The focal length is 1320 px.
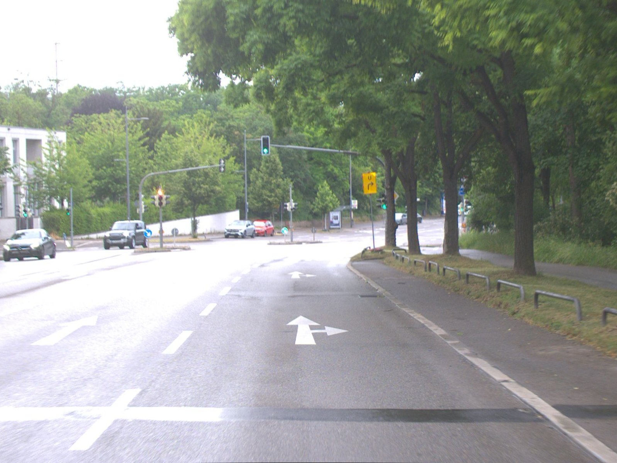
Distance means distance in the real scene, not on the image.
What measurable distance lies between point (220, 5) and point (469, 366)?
9.63m

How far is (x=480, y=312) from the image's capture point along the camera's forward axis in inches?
891

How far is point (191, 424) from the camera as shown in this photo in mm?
10228

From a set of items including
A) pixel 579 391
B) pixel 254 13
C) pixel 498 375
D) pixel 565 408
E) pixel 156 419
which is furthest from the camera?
pixel 254 13

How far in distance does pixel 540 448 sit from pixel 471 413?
5.78 feet

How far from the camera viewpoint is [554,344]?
53.7 ft

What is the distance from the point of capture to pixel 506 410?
1109 centimetres

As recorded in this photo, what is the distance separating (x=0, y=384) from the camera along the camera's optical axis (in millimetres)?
12746

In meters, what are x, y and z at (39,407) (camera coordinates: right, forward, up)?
(-2.27, 11.14, -1.48)

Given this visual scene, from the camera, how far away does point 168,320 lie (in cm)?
2124

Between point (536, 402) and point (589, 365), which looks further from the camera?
point (589, 365)

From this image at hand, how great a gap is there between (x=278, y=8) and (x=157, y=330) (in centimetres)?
559

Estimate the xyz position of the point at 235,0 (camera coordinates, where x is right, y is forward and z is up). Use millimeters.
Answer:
(-1217, 22122, 3851)

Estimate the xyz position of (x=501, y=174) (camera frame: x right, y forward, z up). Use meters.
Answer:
(10.12, 69.26, 2.96)

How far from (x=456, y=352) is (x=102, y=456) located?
7778 mm

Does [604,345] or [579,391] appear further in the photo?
[604,345]

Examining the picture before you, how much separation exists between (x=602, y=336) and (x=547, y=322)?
3323 millimetres

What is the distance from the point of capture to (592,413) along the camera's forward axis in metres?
10.7

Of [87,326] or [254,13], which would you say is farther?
[254,13]

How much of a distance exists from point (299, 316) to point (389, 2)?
9.21 metres

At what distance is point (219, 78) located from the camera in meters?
25.4

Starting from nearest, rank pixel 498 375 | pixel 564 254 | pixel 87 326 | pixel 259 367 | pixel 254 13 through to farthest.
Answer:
pixel 498 375 < pixel 259 367 < pixel 87 326 < pixel 254 13 < pixel 564 254

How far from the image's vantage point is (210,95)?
30.1m
